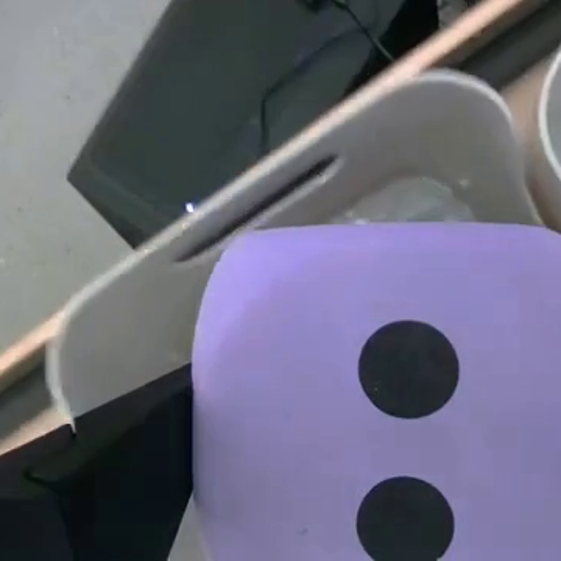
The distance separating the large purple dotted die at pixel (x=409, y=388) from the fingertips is 1 inch.
